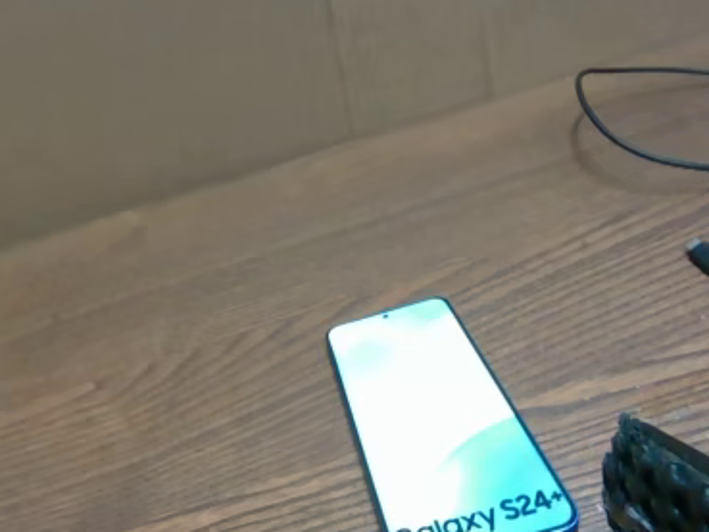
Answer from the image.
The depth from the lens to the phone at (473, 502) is 255 mm.
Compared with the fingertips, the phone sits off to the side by 83 mm to the right.
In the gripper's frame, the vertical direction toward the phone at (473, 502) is down.
